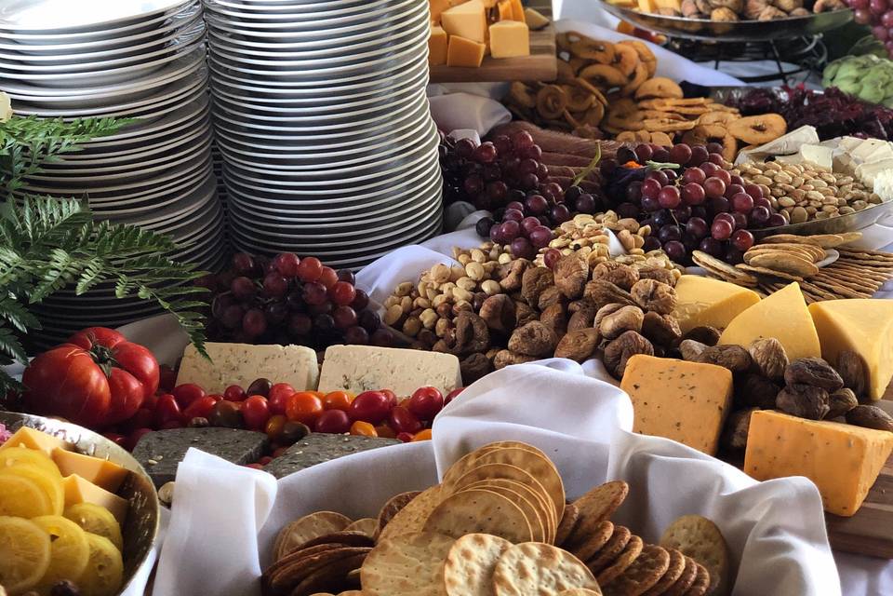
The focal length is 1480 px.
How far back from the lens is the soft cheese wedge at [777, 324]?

114.5 cm

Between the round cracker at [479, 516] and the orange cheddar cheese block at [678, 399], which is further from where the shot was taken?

the orange cheddar cheese block

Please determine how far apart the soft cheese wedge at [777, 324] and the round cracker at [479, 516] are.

41.4 cm

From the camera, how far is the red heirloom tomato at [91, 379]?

112.9 cm

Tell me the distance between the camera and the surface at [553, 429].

94.9 cm

